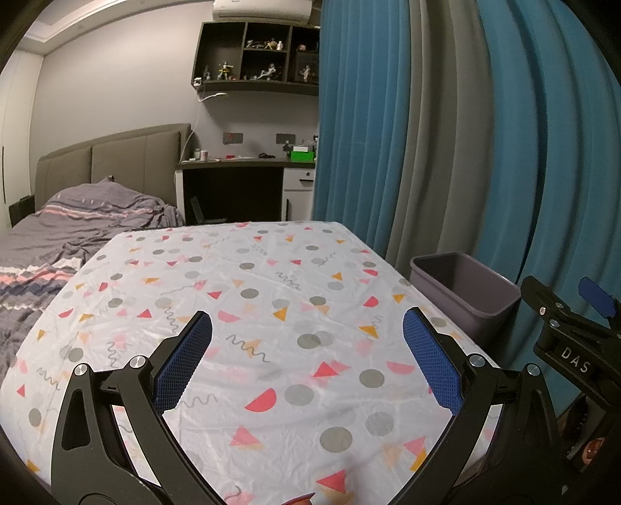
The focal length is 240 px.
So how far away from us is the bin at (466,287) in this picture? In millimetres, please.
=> 532 millimetres
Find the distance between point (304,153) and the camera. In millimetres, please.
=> 1751 millimetres
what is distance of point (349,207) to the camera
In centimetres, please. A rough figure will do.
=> 109 centimetres
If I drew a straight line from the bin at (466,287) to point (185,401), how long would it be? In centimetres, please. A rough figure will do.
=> 66 centimetres
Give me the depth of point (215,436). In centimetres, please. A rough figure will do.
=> 16 centimetres
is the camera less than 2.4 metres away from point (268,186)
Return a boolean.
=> True
